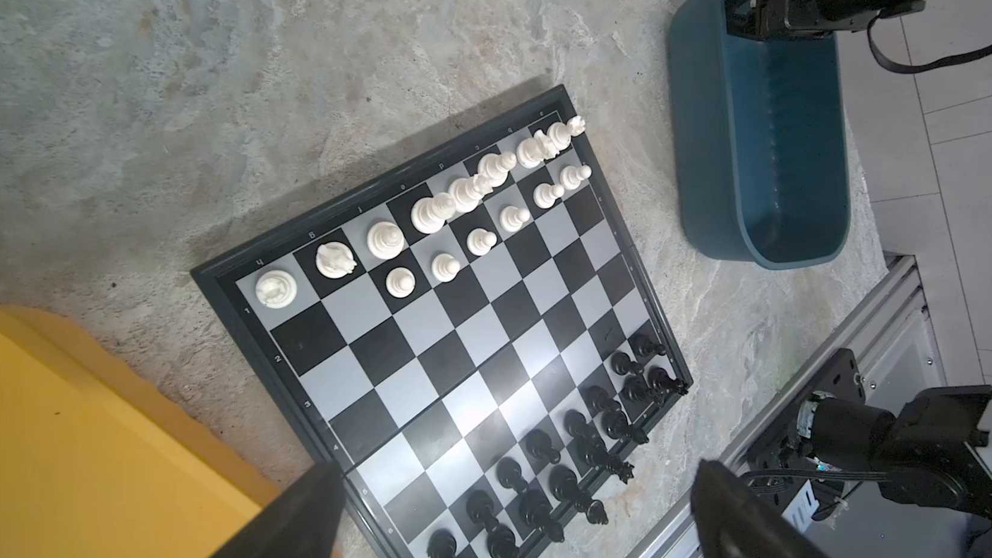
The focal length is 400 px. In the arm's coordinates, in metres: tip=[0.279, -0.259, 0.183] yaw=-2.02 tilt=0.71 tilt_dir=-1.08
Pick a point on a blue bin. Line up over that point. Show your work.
Blue bin: at (709, 150)
Spot straight below the gripper: (392, 371)
Offset right in the image ≈ 0.250 m
Offset up in the image ≈ 0.150 m
Image right, in the arm's axes = (cos(yaw), sin(yaw)) = (cos(-2.02), sin(-2.02)) = (-0.434, -0.901)
Image up, in the arm's axes = (-sin(yaw), cos(yaw)) = (0.901, -0.434)
Move = offset right × image right + offset up × image up = 0.250 × (-0.434, -0.901) + 0.150 × (0.901, -0.434) = (0.027, -0.290) m
New position = tip + move = (0.279, -0.259) + (0.027, -0.290) = (0.306, -0.549) m
Distance to move = √(0.027² + (-0.290)²) = 0.291 m
Already lined up (within 0.02 m)? 0.291 ≥ 0.02, so no
